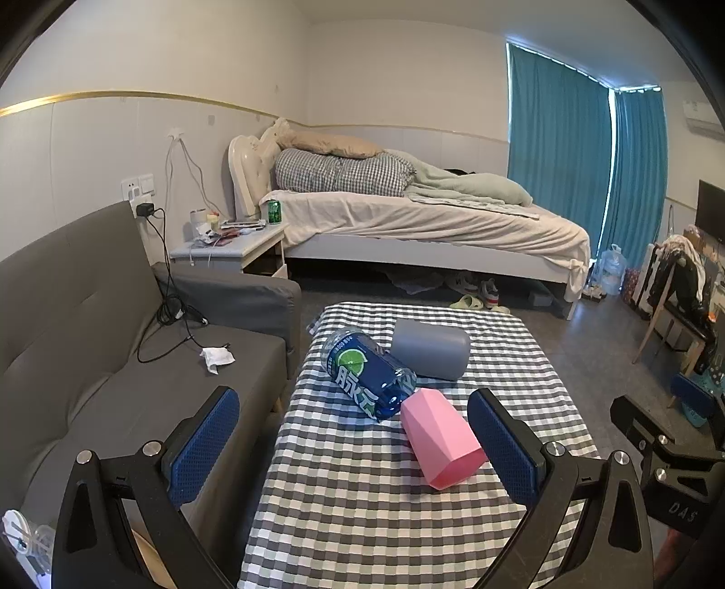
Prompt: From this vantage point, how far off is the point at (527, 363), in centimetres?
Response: Roughly 38.3 centimetres.

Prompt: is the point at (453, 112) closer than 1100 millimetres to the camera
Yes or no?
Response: No.

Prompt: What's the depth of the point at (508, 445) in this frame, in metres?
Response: Roughly 0.069 metres.

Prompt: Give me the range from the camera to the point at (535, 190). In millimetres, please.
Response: Roughly 2397 millimetres.

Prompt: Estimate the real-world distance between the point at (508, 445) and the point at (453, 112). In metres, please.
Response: Roughly 3.069 metres.

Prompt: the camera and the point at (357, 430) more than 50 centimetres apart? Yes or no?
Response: No.

